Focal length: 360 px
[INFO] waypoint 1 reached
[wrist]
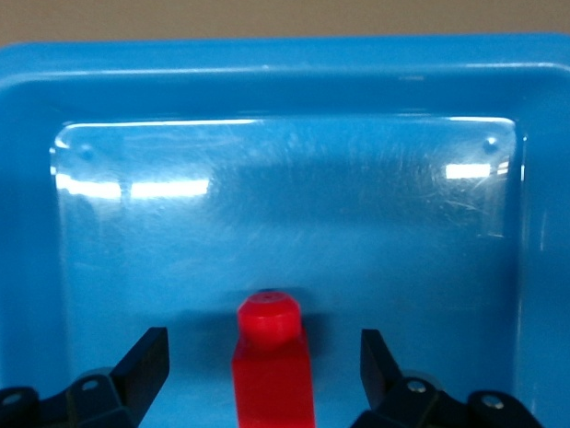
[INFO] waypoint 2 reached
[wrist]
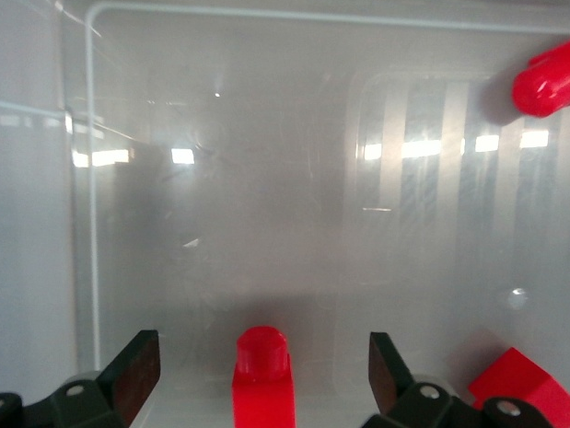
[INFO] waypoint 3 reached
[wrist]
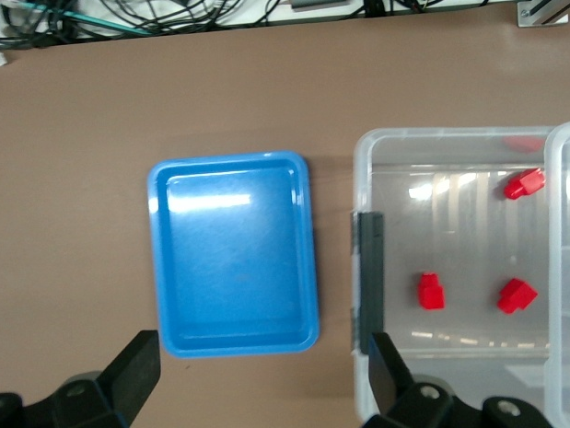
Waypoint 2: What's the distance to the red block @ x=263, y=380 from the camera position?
~7.0 in
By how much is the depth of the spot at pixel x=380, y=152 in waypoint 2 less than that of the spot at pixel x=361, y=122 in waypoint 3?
15.9 in
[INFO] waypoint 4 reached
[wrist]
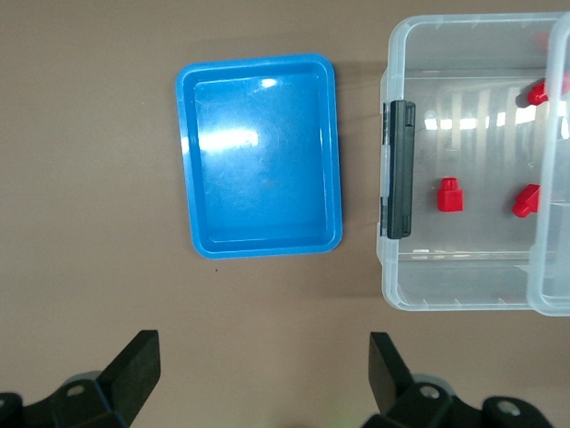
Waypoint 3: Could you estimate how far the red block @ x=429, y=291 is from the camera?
~22.4 in
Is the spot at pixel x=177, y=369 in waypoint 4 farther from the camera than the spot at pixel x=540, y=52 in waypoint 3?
yes
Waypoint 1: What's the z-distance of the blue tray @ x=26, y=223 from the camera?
~6.0 in
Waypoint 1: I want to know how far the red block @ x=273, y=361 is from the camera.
~5.5 in
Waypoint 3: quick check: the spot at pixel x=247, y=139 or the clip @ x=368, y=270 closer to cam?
the clip @ x=368, y=270
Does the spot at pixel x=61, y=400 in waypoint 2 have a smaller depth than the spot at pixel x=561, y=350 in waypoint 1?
yes
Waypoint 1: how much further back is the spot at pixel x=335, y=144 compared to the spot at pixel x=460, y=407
~2.3 in
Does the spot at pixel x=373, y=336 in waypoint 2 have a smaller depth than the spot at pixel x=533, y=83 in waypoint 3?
yes
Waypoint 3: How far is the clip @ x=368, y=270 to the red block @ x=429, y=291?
~7.6 in
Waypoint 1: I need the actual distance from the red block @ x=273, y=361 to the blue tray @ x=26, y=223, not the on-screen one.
~4.7 in
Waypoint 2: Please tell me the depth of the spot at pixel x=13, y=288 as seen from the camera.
~8.0 in
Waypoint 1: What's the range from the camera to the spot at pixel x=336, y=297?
~6.6 in
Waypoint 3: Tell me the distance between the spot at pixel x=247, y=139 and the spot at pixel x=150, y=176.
~6.7 in
